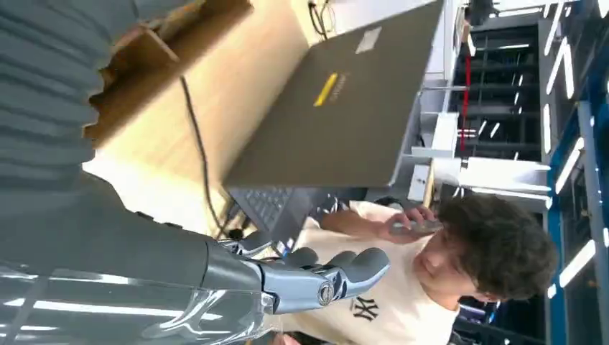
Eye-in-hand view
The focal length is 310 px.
Camera distance of point <242, 91>? [meters] Round it.

Depth: 0.47m.

For this image, determine the depth of point <224, 191>. [meters] Round it.

Estimated at 0.46m.

Is point <385, 98> or is point <212, 207> the farther one from the camera?

Point <212, 207> is further.

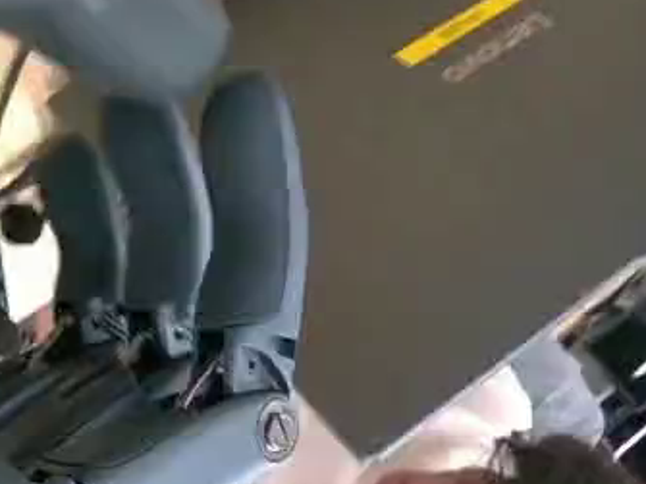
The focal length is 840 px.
Camera distance of point <645, 105>? [meters] Round it.

Depth: 0.38m.

For this image, determine the depth of point <538, 58>. [meters] Round it.

Estimated at 0.40m.

Is point <39, 97> or is point <384, 338> the farther one from the camera?

Point <39, 97> is further.

